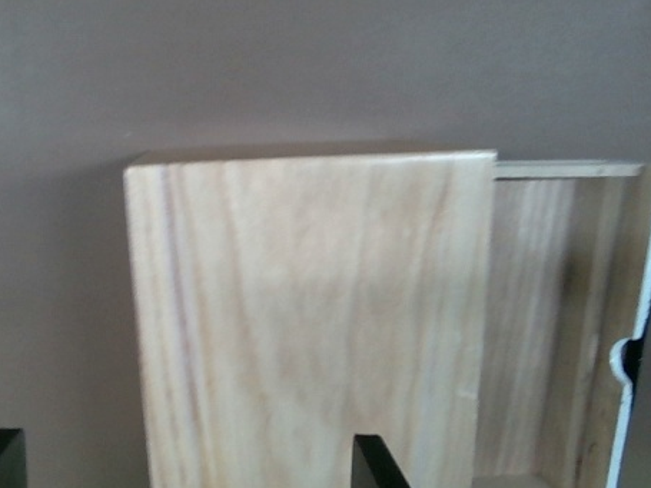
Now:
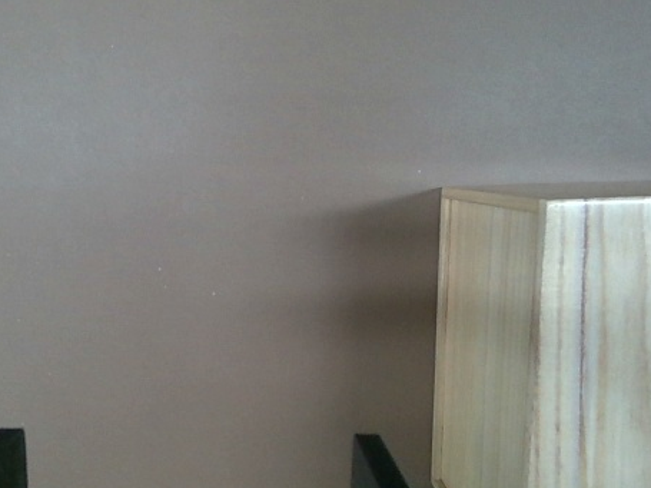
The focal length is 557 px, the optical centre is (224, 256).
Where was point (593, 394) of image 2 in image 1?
[199, 361]
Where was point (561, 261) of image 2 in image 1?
[148, 228]
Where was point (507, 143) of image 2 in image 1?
[217, 103]
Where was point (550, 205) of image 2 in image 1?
[129, 172]
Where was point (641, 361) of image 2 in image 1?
[242, 327]
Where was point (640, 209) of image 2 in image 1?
[220, 174]
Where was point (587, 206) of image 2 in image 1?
[166, 172]
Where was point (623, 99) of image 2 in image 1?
[330, 56]
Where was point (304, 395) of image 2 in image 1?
[38, 363]
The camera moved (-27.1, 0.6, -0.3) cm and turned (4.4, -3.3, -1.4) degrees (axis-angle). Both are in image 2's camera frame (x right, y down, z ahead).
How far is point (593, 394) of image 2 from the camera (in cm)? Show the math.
In image 1: (199, 361)
Lens distortion: small
With the camera's turn undone = (199, 361) rotated by (-4.4, 3.3, 1.4) degrees = (228, 406)
Parallax in x = 228 - 593 = -365 px
Pixels from centre = 228 - 224 = 4 px
Depth = (focal length · move right - pixels from centre · move ahead) / parallax = (557 · (-27.1) - 4 · (-0.3)) / (-365) = (-15094.7 - (-1.2)) / (-365) = -15093.5 / (-365) = 41.4 cm
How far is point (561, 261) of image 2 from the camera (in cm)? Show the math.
In image 1: (148, 228)
Lens distortion: small
With the camera's turn undone = (148, 228) rotated by (-4.4, 3.3, 1.4) degrees = (181, 269)
Parallax in x = 181 - 561 = -380 px
Pixels from centre = 181 - 224 = -43 px
Depth = (focal length · move right - pixels from centre · move ahead) / parallax = (557 · (-27.1) - (-43) · (-0.3)) / (-380) = (-15094.7 - 12.9) / (-380) = -15107.6 / (-380) = 39.8 cm
